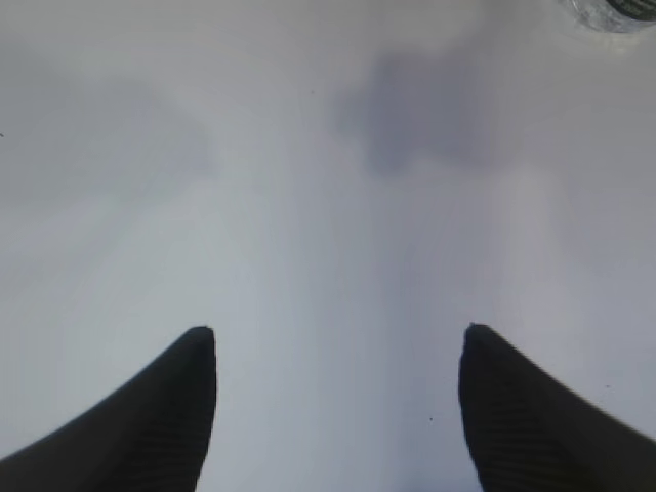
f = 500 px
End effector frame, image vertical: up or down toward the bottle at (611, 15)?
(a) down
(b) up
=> b
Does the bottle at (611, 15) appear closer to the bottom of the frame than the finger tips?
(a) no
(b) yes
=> a
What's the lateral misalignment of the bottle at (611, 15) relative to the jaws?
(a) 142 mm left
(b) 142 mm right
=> b
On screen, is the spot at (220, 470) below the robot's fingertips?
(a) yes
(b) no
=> a
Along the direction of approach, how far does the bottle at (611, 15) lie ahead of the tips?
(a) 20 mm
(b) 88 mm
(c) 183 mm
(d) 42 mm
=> c
